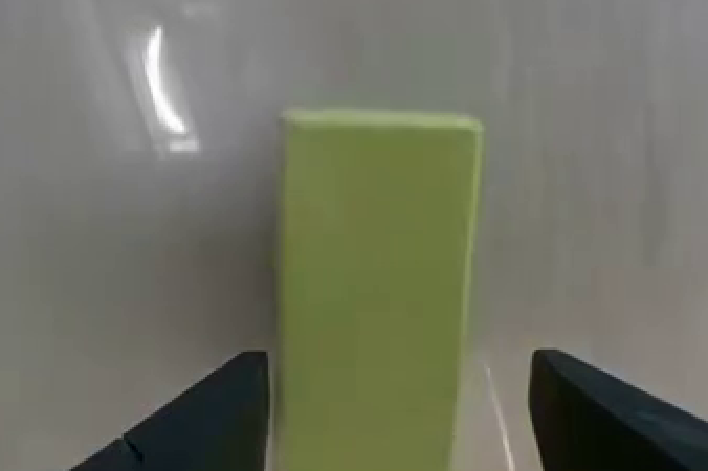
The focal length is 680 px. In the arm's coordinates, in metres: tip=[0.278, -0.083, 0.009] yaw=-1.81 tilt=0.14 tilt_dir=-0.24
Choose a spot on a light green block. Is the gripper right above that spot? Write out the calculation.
Light green block: at (378, 294)
Going straight down, the gripper lands at: (415, 377)
Offset right in the picture ≈ -0.007 m
Offset up in the picture ≈ 0.015 m
Picture right, in the arm's axes = (cos(yaw), sin(yaw)) = (cos(-1.81), sin(-1.81)) = (-0.237, -0.972)
Picture up, in the arm's axes = (-sin(yaw), cos(yaw)) = (0.972, -0.237)
Move = offset right × picture right + offset up × picture up = -0.007 × (-0.237, -0.972) + 0.015 × (0.972, -0.237) = (0.016, 0.003) m
Goal = tip + move = (0.278, -0.083) + (0.016, 0.003) = (0.294, -0.080) m
Length of the move = √(0.016² + 0.003²) = 0.016 m
Lined up (within 0.02 m)? 0.016 < 0.02, so yes
